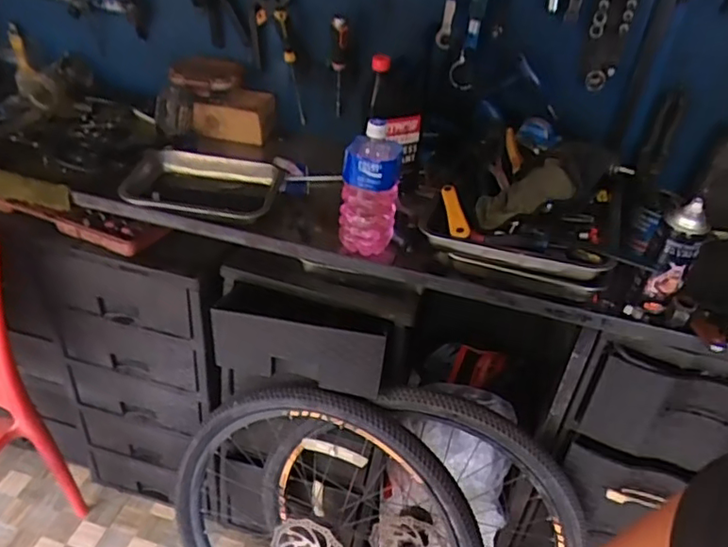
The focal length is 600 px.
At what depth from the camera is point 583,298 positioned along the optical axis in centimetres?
89.4

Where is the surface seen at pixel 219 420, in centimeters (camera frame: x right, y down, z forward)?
(-28.0, 28.4, 115.2)

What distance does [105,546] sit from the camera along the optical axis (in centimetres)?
142.8

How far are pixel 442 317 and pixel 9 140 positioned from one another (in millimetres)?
984

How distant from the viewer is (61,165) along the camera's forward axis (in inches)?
40.60

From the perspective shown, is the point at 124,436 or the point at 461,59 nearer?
the point at 461,59

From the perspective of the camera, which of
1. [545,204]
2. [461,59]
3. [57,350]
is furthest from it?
[57,350]

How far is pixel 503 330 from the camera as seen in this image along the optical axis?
1.42 metres

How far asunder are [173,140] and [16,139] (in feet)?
0.97

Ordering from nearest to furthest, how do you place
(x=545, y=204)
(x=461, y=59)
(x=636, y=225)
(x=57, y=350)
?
(x=545, y=204)
(x=636, y=225)
(x=461, y=59)
(x=57, y=350)

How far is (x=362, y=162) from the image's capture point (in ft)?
2.86

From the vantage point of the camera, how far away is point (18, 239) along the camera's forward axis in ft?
3.83

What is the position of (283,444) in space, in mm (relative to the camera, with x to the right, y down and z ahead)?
(-160, 339, 1181)

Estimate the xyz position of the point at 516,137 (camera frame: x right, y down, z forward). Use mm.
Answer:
(266, -238, 1041)

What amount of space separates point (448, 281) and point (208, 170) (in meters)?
0.52

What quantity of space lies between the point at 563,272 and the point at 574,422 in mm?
309

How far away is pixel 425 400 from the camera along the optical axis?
41.31 inches

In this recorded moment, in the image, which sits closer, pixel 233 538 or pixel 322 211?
pixel 322 211

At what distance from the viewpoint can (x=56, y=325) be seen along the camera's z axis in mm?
1267

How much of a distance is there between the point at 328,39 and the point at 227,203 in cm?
37.0

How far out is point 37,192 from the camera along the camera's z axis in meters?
1.03

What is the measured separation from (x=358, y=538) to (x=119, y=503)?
2.334 ft
